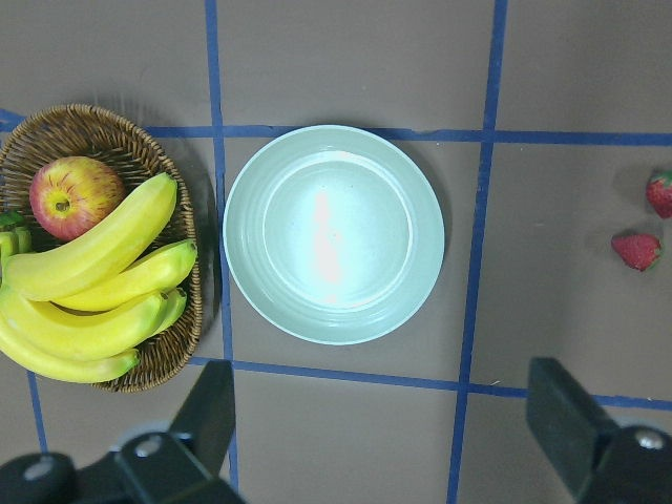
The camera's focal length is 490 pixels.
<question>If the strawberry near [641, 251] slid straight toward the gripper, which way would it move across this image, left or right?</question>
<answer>left</answer>
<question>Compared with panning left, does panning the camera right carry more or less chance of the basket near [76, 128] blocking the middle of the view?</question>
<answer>less</answer>
